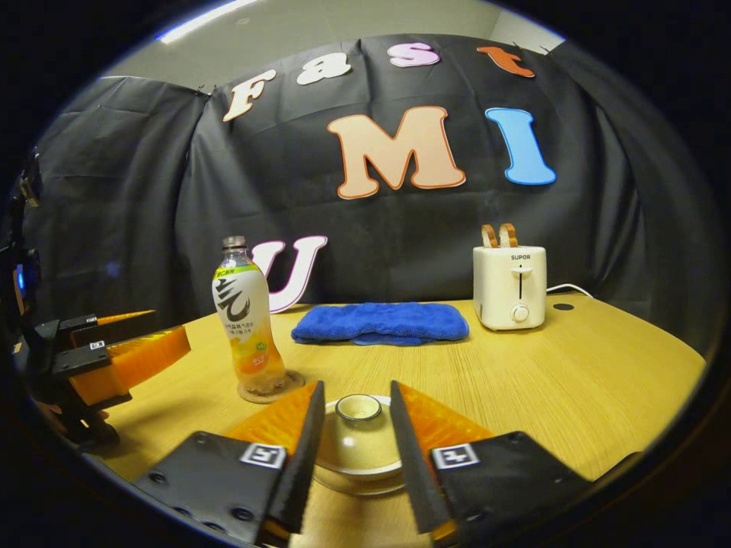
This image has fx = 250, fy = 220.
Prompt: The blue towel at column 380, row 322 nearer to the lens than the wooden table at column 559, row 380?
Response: Nope

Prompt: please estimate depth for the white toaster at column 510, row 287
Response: 37.7 centimeters

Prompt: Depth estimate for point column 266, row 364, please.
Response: 25.6 centimeters

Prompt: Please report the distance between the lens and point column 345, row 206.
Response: 72.1 centimeters

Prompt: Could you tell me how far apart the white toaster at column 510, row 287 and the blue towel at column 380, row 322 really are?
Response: 24.6 centimeters

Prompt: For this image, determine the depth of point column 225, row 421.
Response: 19.4 centimeters

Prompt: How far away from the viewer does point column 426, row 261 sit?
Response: 68.6 centimeters

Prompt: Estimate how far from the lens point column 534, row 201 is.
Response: 55.4 centimeters

